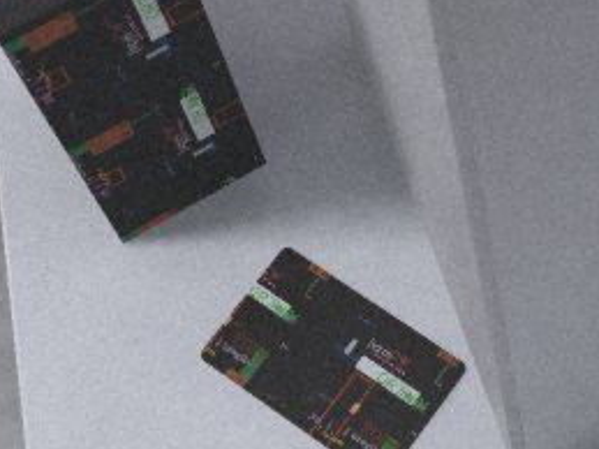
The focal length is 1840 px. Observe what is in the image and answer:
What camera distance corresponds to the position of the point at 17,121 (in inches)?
29.34

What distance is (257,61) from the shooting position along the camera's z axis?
0.74 meters

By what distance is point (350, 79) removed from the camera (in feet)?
2.39

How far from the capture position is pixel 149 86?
63.3 cm

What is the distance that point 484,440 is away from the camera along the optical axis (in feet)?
2.17

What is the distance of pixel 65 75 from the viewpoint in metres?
0.60

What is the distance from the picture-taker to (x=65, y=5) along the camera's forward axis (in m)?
0.57

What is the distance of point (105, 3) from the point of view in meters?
0.58
